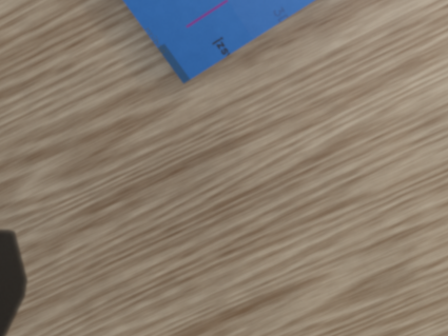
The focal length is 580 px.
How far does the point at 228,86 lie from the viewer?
0.391 meters

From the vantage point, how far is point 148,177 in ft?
1.382

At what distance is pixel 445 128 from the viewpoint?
0.395 meters

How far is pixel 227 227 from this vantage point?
1.426ft

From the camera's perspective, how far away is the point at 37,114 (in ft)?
1.332

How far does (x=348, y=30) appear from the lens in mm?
371

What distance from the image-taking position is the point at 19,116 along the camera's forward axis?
1.336ft

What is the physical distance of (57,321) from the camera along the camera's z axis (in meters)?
0.475

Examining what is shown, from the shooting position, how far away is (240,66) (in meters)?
0.385
